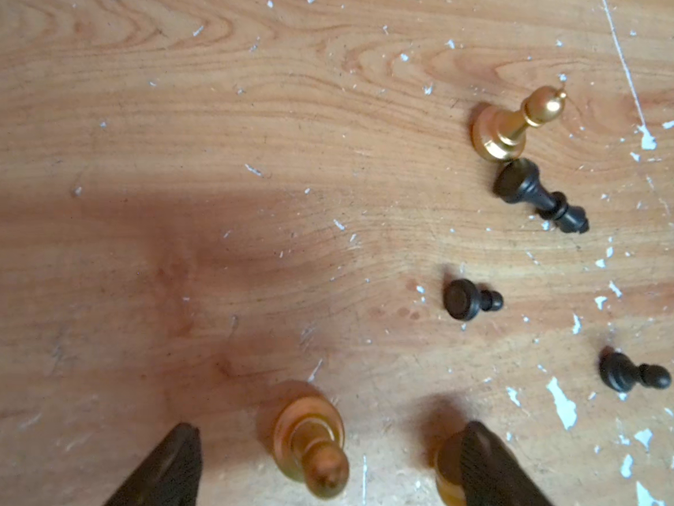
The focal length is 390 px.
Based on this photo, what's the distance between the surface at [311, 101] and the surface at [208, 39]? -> 47 millimetres
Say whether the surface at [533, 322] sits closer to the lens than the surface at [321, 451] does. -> no
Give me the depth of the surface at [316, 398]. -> 142 millimetres
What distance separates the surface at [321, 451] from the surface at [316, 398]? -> 29 millimetres
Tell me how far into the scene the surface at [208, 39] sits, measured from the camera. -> 151 millimetres
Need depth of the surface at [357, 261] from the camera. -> 157 millimetres
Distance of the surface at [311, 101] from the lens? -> 160 millimetres
